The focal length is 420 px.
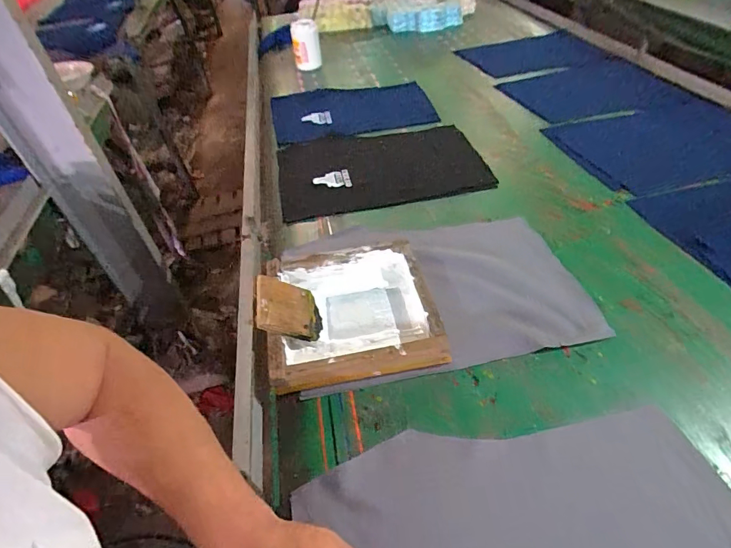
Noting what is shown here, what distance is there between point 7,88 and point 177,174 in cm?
177.1

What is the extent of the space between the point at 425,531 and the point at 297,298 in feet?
1.217

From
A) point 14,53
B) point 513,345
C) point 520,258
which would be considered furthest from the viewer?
point 14,53

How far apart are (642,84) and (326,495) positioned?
4.433 feet

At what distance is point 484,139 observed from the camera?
1024 mm

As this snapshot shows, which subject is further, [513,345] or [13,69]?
[13,69]

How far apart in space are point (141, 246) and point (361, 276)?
0.875m

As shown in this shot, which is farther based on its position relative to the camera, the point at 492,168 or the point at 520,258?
the point at 492,168

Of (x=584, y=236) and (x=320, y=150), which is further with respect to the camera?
(x=320, y=150)

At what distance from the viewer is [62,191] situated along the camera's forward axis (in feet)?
3.575

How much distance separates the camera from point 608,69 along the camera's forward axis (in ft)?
4.079

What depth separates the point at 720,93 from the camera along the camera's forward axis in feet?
3.540

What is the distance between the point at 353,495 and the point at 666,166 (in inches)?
46.09

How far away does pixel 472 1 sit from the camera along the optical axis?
1767 mm

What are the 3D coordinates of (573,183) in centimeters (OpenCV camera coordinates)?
(45.0, -19.6, 90.1)

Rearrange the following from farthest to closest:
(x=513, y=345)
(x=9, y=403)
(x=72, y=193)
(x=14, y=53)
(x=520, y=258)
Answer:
(x=72, y=193) → (x=14, y=53) → (x=520, y=258) → (x=513, y=345) → (x=9, y=403)

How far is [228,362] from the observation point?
5.253 feet

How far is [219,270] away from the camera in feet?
6.451

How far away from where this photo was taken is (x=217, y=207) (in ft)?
8.214

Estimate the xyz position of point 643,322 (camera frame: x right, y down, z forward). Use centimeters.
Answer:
(41.6, 7.3, 62.4)

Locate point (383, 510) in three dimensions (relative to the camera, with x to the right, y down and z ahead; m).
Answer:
(0.020, 0.266, 0.468)

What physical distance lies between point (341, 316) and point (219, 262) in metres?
1.474

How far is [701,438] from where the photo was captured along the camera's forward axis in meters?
0.503
